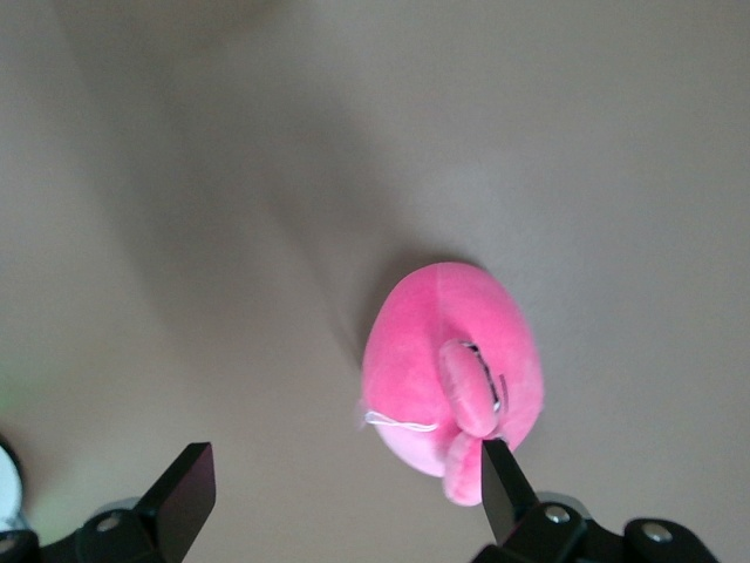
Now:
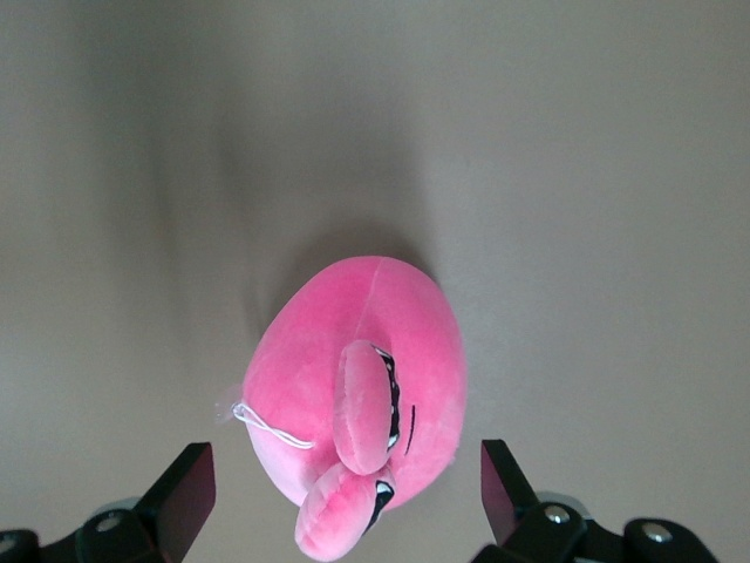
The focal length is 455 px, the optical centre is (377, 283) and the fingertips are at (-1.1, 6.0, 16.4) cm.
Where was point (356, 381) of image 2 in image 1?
[459, 371]
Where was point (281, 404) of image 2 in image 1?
[402, 403]
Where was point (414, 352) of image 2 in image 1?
[489, 334]
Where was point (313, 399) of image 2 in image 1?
[425, 393]
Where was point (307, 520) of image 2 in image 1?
[453, 479]
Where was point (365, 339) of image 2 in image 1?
[453, 338]
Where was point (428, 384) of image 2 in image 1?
[506, 355]
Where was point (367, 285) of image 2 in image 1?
[436, 293]
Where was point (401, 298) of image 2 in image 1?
[465, 295]
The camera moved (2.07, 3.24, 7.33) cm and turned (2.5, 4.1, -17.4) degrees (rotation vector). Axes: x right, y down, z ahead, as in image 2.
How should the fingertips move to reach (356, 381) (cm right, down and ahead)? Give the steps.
Match in image 1: (459, 371)
Lens distortion: small
With the camera's turn undone = (459, 371) rotated by (-2.5, -4.1, 17.4) degrees = (394, 406)
Parallax in x = 394 - 356 = 38 px
Pixels from centre = 394 - 377 = 17 px
Depth = (focal length * move right - pixels from centre * move ahead) / parallax = (455 * 2.07 - 17 * 7.33) / 38 = (941.85 - 124.61) / 38 = 817.24 / 38 = 21.5 cm
Right of the camera = (x - centre x) * depth / focal length = (356 - 377) * 21.5 / 455 = -1.0 cm
Down from the camera = (y - centre y) * depth / focal length = (381 - 283) * 21.5 / 455 = 4.6 cm
From the fingertips = (right, down, depth) - fingertips = (-1.0, 4.6, 21.5) - (-1.1, 6.0, 16.4) = (0.1, -1.4, 5.1) cm
Between the fingers? no
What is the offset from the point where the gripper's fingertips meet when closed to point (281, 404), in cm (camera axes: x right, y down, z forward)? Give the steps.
Match in image 1: (402, 403)
Lens distortion: small
With the camera's turn undone = (402, 403) rotated by (-2.5, -4.1, 17.4) degrees = (329, 421)
Parallax in x = 329 - 281 = 48 px
Pixels from centre = 329 - 377 = -48 px
Depth = (focal length * move right - pixels from centre * move ahead) / parallax = (455 * 2.07 - (-48) * 7.33) / 48 = (941.85 - (-351.84)) / 48 = 1293.69 / 48 = 27.0 cm
Right of the camera = (x - centre x) * depth / focal length = (281 - 377) * 27.0 / 455 = -5.7 cm
Down from the camera = (y - centre y) * depth / focal length = (404 - 283) * 27.0 / 455 = 7.2 cm
From the fingertips = (right, down, depth) - fingertips = (-5.7, 7.2, 27.0) - (-1.1, 6.0, 16.4) = (-4.6, 1.2, 10.6) cm
Between the fingers? no
